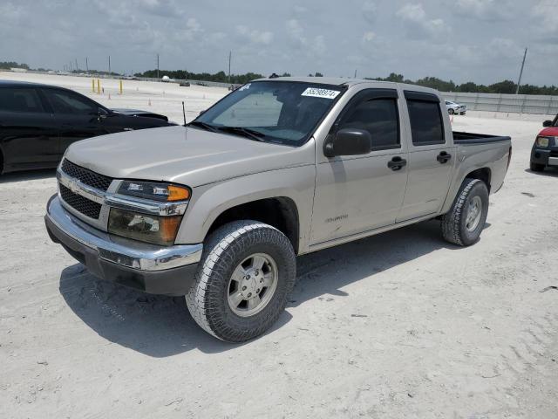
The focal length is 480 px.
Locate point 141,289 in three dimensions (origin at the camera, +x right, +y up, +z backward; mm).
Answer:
(-854, -496, -3012)

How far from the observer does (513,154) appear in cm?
1531

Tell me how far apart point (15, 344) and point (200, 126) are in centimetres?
237

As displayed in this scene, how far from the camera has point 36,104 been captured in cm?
793

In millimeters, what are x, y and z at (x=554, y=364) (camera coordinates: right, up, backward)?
(1970, -1108, -3469)

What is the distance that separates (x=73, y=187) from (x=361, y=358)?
94.2 inches

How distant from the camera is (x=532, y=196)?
909cm

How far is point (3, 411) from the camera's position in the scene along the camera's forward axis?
2.68 metres

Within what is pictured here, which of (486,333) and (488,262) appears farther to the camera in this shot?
(488,262)

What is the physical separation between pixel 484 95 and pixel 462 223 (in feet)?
190

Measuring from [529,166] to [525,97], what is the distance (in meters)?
49.3

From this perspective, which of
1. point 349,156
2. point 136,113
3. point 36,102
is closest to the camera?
point 349,156

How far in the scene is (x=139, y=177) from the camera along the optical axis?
3.04 meters

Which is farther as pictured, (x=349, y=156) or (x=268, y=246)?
(x=349, y=156)

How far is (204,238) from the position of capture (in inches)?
128

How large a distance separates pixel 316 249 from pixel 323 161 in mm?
748

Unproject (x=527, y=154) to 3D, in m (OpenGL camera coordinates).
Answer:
(7.80, 1.71, -15.17)

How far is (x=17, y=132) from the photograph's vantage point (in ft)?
24.7

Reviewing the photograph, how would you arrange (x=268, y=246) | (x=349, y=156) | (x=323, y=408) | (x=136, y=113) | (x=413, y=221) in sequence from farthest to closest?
(x=136, y=113) → (x=413, y=221) → (x=349, y=156) → (x=268, y=246) → (x=323, y=408)

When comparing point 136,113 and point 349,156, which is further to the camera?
point 136,113

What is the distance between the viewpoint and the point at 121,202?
3049mm

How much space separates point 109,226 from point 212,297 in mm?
814

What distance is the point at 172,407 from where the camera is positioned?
9.22 feet
